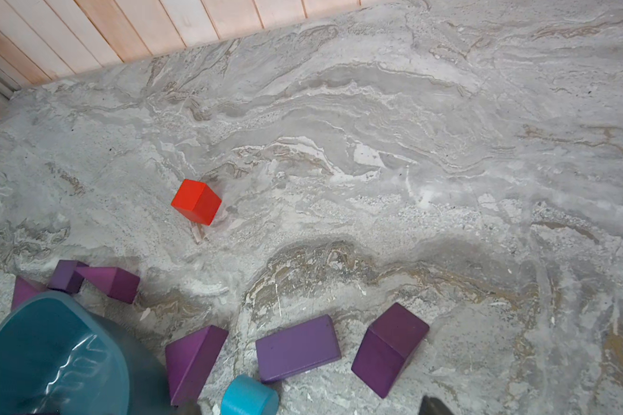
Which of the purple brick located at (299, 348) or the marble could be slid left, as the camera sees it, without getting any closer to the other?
the purple brick
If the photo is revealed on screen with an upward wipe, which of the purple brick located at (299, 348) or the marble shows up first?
the purple brick
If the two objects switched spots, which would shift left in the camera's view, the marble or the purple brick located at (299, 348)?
the marble
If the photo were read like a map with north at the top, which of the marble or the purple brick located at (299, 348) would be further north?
the marble
